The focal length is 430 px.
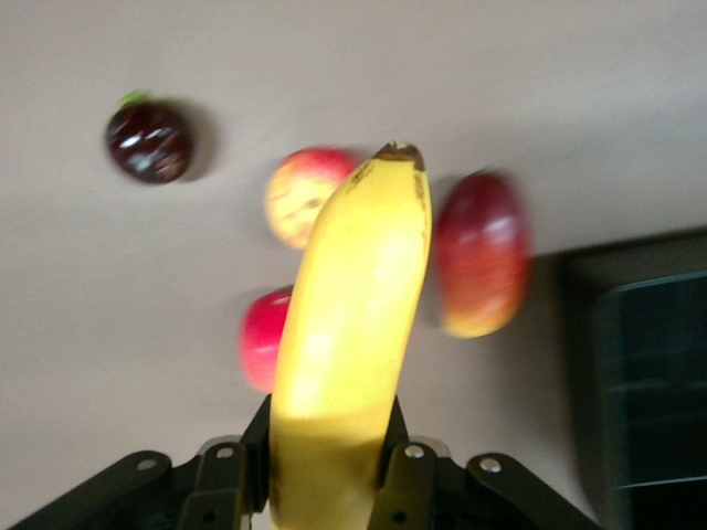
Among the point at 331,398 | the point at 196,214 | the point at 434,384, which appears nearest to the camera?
the point at 331,398

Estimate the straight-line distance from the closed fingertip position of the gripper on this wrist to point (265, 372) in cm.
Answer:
15.5

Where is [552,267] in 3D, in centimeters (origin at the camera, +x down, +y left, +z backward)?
(-0.2, -15.7, -34.1)

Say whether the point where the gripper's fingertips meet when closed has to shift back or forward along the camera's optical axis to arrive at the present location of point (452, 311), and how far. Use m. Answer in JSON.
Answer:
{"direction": "forward", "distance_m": 0.150}

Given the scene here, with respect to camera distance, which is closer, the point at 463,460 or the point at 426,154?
the point at 426,154

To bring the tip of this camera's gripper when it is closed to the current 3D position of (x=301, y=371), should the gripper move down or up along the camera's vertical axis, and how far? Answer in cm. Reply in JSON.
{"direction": "up", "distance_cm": 3.3}

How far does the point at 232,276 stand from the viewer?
359mm

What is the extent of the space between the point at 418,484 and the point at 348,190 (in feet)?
0.26

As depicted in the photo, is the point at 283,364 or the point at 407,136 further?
the point at 407,136

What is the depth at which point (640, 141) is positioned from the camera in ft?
1.02

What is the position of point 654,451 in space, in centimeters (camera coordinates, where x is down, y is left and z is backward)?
(16.0, -26.3, -37.5)

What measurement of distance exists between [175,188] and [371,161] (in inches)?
10.43

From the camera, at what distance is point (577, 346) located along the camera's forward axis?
30.8 centimetres

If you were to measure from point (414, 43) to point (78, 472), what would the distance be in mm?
502

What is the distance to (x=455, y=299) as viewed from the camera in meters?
0.31

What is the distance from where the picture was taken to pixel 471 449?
39.0cm

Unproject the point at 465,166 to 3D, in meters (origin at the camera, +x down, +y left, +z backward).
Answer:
(-0.079, -0.082, -0.325)

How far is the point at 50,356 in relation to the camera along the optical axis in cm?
39.4

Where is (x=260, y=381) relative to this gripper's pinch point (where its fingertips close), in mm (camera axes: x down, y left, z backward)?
(20, 61, -151)

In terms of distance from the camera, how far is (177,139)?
29.6 cm

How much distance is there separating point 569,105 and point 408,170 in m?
0.25

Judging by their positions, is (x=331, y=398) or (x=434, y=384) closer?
(x=331, y=398)

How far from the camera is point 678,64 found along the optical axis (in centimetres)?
29.7

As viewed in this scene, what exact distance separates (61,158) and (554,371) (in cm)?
44.7

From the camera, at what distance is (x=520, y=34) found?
0.30 m

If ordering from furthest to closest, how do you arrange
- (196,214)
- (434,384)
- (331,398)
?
1. (434,384)
2. (196,214)
3. (331,398)

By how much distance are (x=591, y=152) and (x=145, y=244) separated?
0.36 metres
